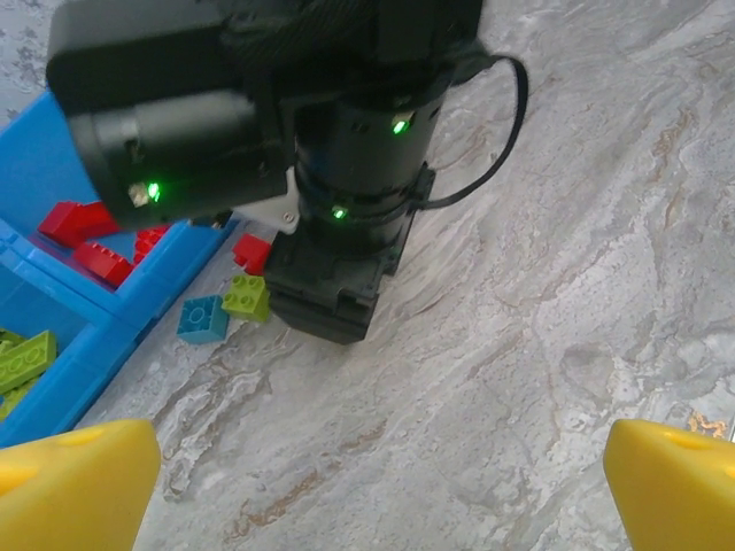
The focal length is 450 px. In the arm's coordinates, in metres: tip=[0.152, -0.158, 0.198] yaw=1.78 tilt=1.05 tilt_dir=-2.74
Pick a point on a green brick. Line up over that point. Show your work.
Green brick: pixel (246, 299)
Going straight down, the gripper lands at: (490, 518)
Gap right in the picture ≈ -0.163 m
Gap up in the picture ≈ 0.153 m
Picture right, in the arm's axes = (cos(yaw), sin(yaw)) = (cos(1.78), sin(1.78)) = (-0.208, 0.978)
Picture up, in the arm's axes = (-sin(yaw), cos(yaw)) = (-0.978, -0.208)
Move = gap right * picture right + gap up * picture up = -0.163 * (-0.208, 0.978) + 0.153 * (-0.978, -0.208) = (-0.116, -0.191) m
Target = tip + move = (0.152, -0.158) + (-0.116, -0.191) = (0.036, -0.349) m
Length of the move = sqrt((-0.116)^2 + (-0.191)^2) = 0.223 m
Lined up before the move (within 0.02 m)? 0.223 >= 0.02, so no
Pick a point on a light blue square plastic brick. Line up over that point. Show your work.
Light blue square plastic brick: pixel (202, 324)
Going straight down, the gripper lands at: (490, 518)
Gap right in the picture ≈ -0.200 m
Gap up in the picture ≈ 0.137 m
Picture right, in the arm's axes = (cos(yaw), sin(yaw)) = (cos(1.78), sin(1.78)) = (-0.208, 0.978)
Picture up, in the arm's axes = (-sin(yaw), cos(yaw)) = (-0.978, -0.208)
Move = gap right * picture right + gap up * picture up = -0.200 * (-0.208, 0.978) + 0.137 * (-0.978, -0.208) = (-0.092, -0.224) m
Target = tip + move = (0.152, -0.158) + (-0.092, -0.224) = (0.060, -0.382) m
Length of the move = sqrt((-0.092)^2 + (-0.224)^2) = 0.242 m
Lined up before the move (within 0.02 m)? 0.242 >= 0.02, so no
